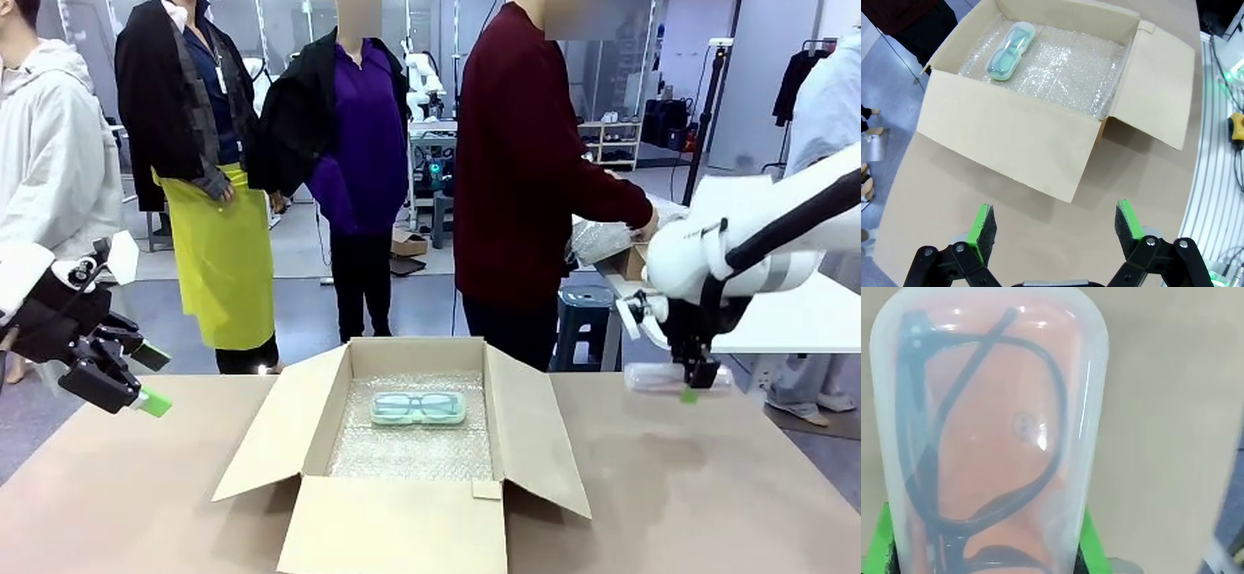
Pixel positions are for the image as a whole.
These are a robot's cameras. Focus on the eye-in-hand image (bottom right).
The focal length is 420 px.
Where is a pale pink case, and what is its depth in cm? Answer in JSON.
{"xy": [982, 426], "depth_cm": 10.5}
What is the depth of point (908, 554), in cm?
11.9
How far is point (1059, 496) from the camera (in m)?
0.11
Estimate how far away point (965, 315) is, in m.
0.10
